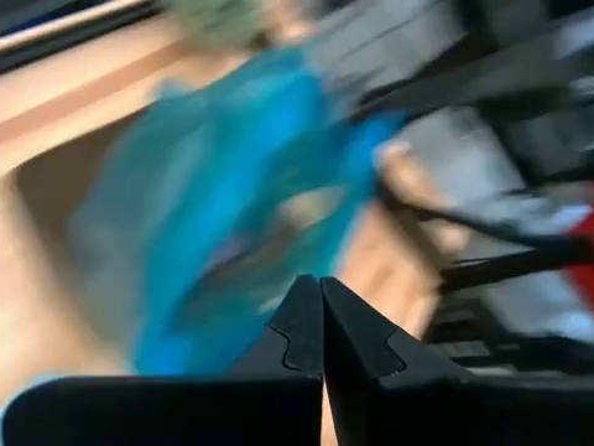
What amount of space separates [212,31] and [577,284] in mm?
2099

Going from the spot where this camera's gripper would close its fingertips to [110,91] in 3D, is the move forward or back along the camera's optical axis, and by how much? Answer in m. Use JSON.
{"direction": "forward", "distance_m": 0.450}

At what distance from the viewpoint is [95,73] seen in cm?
55.6

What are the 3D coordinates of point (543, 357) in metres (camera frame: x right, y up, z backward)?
(0.501, -0.273, -0.820)

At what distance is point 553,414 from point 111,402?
0.130 ft

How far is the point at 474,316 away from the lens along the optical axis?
841 millimetres

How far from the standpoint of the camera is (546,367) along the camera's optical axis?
813 millimetres

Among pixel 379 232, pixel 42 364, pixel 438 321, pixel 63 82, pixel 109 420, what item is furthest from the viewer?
pixel 438 321

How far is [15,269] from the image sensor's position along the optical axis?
17.00 inches

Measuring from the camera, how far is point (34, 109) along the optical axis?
0.494 metres

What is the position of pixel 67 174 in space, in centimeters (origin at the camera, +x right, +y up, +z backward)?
(-16.1, 3.4, -27.4)

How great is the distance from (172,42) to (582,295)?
2.155m

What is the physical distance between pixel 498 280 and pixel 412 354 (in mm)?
772

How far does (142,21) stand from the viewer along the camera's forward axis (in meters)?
0.626

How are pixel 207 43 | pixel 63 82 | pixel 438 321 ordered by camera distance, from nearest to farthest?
pixel 63 82
pixel 207 43
pixel 438 321

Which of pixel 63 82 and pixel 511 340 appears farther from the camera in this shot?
pixel 511 340

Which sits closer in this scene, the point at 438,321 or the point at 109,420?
the point at 109,420

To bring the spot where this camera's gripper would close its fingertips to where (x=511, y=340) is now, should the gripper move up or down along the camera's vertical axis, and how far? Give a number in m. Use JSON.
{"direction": "down", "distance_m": 0.233}

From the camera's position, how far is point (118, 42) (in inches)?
23.19

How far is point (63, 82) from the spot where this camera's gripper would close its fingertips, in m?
0.565

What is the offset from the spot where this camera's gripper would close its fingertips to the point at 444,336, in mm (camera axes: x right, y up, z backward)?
(325, -235, -798)

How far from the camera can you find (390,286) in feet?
2.470

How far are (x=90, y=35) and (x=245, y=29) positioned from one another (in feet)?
0.736

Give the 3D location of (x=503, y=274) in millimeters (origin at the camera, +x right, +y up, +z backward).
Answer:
(373, -93, -734)

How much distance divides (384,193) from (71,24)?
0.588 m

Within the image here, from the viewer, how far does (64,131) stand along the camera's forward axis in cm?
50.8

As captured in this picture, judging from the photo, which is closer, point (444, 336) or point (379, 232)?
point (379, 232)
